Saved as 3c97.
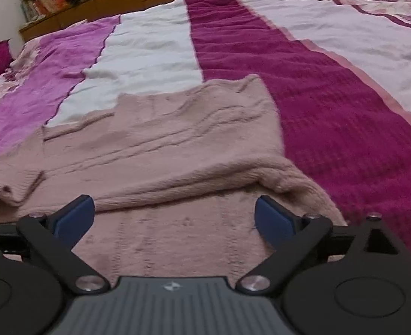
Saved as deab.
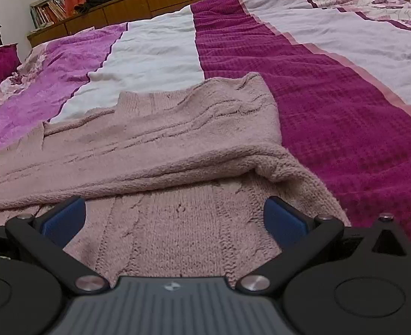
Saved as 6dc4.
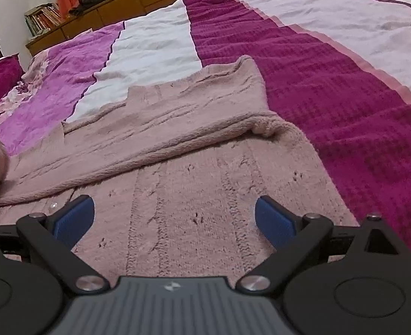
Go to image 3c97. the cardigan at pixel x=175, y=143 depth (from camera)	26 centimetres
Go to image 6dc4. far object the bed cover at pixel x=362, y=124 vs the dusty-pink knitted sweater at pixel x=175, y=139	the dusty-pink knitted sweater
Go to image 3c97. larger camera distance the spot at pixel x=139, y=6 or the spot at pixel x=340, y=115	the spot at pixel x=139, y=6
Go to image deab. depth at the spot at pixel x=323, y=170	18 centimetres
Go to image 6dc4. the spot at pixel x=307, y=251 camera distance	7 centimetres
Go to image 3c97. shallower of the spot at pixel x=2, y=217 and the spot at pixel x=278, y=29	the spot at pixel x=2, y=217
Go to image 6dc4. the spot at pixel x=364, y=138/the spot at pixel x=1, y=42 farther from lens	the spot at pixel x=1, y=42
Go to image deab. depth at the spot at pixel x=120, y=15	207 centimetres
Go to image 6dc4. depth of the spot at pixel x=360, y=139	18 centimetres
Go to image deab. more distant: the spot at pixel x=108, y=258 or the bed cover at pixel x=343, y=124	the bed cover at pixel x=343, y=124
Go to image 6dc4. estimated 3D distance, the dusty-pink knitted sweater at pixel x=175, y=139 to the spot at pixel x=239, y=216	10 centimetres
